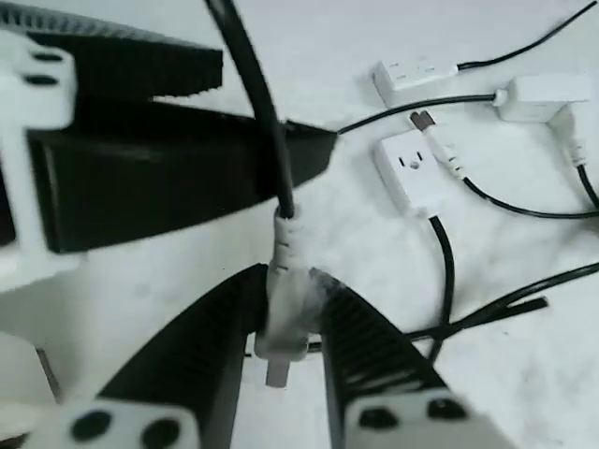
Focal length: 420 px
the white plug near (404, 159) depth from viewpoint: 26cm.
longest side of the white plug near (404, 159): 6cm.
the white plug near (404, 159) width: 3cm.
